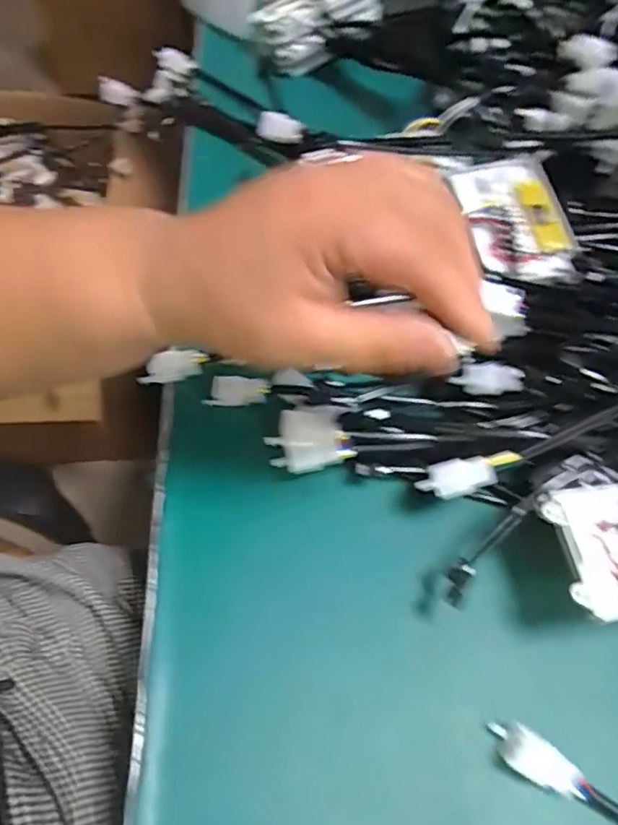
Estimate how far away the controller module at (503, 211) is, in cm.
36.8
